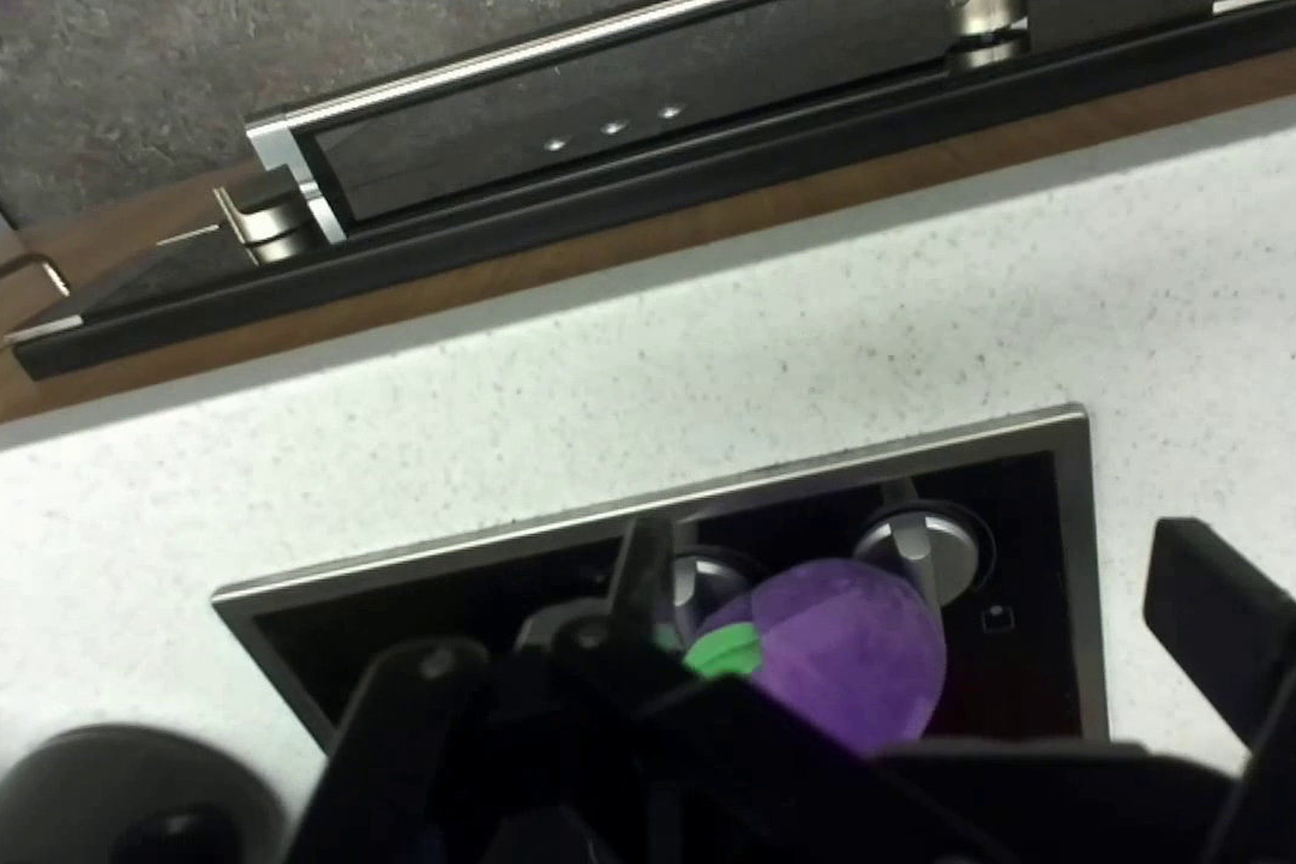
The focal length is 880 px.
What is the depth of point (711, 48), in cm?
50.1
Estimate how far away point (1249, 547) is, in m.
0.292
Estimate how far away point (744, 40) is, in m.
0.496
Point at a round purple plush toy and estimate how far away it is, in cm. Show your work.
Position in the image: (843, 652)
Endpoints: (745, 595), (938, 696)
Size in pixels = √((938 − 745)² + (696 − 595)²) = 218 px
True size ≈ 6.2 cm
Distance = focal length × true size ÷ size in pixels = 880 × 6.2 ÷ 218 = 25.0 cm
